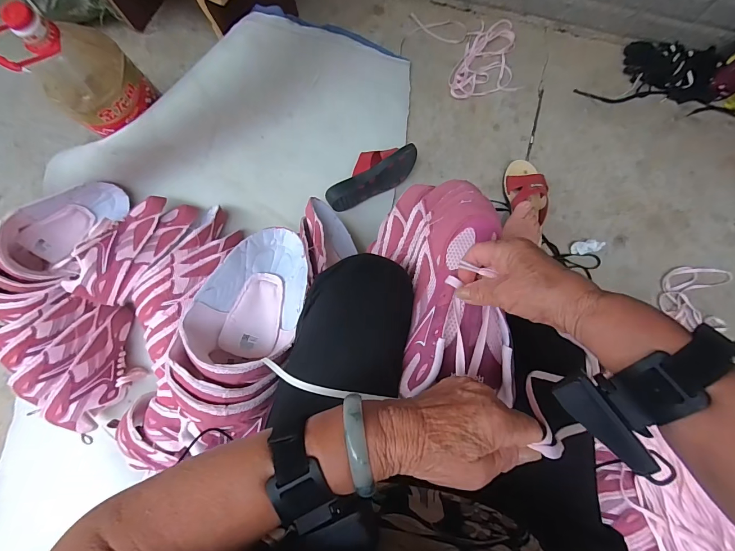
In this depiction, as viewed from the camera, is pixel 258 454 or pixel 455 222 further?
pixel 455 222

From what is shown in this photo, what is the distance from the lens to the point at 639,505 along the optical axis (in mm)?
555

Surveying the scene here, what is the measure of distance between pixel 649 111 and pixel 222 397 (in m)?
1.081

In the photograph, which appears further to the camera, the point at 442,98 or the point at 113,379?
the point at 442,98

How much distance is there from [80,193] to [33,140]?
31.9cm

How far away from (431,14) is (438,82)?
20.1 centimetres

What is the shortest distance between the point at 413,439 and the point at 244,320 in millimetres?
386

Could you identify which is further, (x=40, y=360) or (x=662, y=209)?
(x=662, y=209)

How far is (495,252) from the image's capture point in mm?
299

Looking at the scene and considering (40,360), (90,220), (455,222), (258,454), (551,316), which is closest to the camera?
(258,454)

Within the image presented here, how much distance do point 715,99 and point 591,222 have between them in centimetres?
40.3

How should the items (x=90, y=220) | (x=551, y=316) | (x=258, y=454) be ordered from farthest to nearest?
(x=90, y=220), (x=551, y=316), (x=258, y=454)

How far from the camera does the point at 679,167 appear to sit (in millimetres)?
807

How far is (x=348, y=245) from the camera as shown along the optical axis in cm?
76.0

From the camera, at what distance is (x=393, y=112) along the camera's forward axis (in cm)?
84.9

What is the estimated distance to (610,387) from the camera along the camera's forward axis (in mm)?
241

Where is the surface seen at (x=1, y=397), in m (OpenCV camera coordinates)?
(-0.813, 0.272, 0.778)

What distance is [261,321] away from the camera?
0.544 m

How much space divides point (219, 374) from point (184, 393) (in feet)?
0.188

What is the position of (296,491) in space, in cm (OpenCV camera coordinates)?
(-4.5, 13.7, 22.2)

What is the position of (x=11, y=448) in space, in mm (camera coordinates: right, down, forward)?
(-770, 375, 756)

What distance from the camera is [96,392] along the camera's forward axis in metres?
0.675

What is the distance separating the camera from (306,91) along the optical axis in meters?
0.809
